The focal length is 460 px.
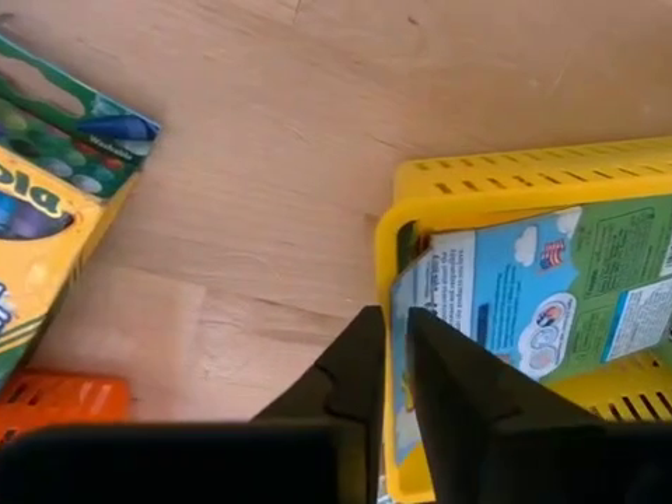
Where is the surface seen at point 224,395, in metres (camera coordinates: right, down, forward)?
(-0.049, 0.064, 0.204)

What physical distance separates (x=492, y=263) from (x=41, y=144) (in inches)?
5.08

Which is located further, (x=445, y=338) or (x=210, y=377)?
(x=210, y=377)

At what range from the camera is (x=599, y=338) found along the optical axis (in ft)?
0.519

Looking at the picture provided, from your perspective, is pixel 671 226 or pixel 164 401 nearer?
pixel 671 226

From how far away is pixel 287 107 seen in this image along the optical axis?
0.464 feet

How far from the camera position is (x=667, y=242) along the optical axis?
0.143m

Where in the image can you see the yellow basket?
(570, 160)

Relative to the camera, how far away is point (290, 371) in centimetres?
19.8

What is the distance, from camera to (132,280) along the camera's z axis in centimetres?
17.1

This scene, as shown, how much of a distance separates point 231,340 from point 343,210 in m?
0.074

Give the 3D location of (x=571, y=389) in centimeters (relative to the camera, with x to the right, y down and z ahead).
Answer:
(8.8, 5.2, 16.5)

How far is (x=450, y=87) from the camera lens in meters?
0.140

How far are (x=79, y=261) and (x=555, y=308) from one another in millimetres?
151

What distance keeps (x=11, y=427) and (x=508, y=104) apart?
198 mm

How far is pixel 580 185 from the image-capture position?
0.104m

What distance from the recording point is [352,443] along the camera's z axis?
4.3cm

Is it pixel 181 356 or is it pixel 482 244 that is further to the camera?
pixel 181 356
